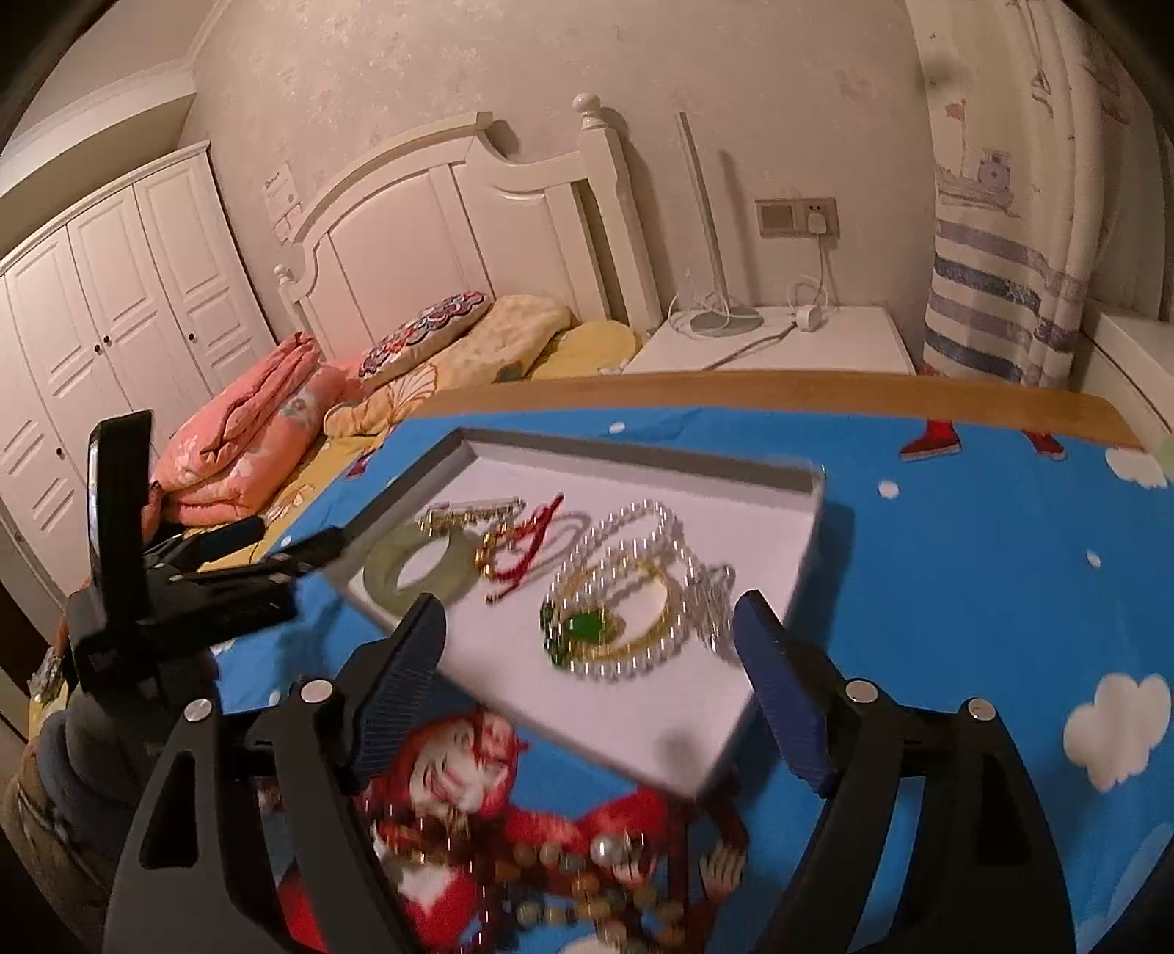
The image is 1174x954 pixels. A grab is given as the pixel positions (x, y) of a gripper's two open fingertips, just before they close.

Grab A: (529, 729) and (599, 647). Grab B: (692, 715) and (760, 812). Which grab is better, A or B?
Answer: B

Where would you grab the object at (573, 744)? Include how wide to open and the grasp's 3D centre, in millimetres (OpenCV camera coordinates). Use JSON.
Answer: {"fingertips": [[652, 743], [726, 823]], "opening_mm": 45, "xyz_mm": [36, 110, 137]}

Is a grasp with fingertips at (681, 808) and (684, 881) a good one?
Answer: No

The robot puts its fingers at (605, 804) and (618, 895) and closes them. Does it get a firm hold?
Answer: Yes

